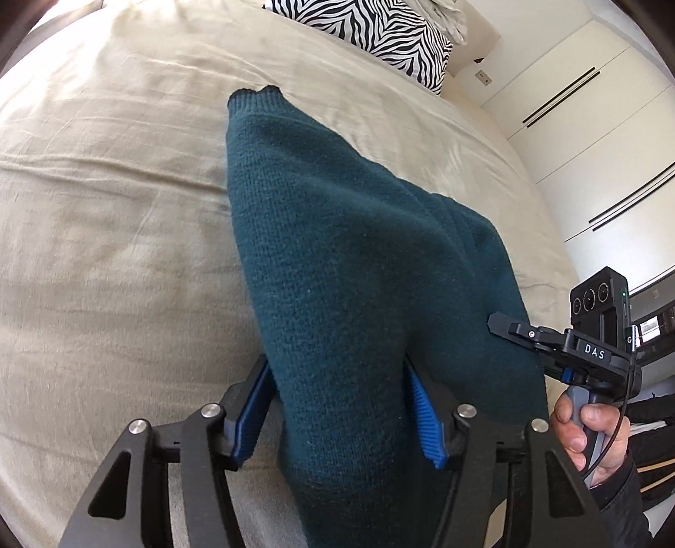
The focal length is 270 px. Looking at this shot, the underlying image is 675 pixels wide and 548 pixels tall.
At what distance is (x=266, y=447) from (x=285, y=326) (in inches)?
2.33

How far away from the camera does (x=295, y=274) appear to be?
8.6 centimetres

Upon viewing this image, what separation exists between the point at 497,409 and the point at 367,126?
0.29 meters

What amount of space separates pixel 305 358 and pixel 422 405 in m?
0.04

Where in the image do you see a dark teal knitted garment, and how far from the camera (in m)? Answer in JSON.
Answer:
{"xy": [335, 257], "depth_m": 0.092}

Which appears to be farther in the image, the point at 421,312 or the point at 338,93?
the point at 338,93

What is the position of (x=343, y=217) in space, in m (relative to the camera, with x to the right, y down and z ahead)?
(0.002, -0.022, 0.102)

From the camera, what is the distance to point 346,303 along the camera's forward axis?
87 millimetres

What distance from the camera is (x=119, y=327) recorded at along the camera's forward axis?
0.08m

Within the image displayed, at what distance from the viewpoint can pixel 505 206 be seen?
43.2 cm

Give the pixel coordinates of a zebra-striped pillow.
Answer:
(369, 28)

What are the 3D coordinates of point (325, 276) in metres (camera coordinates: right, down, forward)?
(-0.004, 0.001, 0.088)

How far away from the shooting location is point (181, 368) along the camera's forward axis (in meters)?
0.09

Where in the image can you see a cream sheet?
(95, 205)

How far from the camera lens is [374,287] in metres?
0.10

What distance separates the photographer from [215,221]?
12.2 cm

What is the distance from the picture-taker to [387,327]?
0.10 metres

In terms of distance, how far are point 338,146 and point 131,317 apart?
13.5cm

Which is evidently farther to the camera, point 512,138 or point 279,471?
point 512,138

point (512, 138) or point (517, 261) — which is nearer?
point (517, 261)
